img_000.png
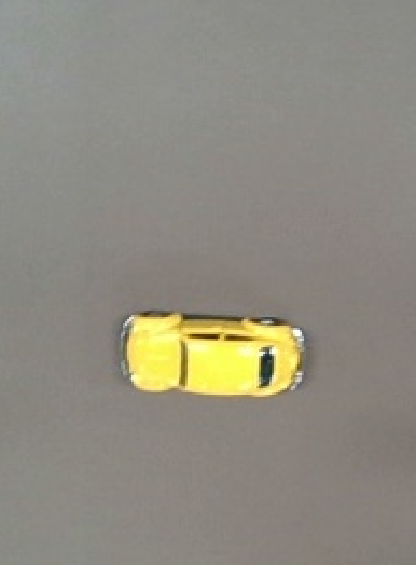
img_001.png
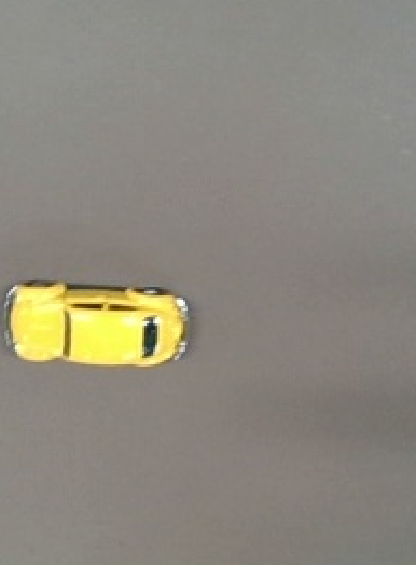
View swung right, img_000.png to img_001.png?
Yes.
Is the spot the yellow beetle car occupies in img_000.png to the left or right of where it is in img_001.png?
Right.
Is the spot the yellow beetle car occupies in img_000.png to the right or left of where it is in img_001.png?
Right.
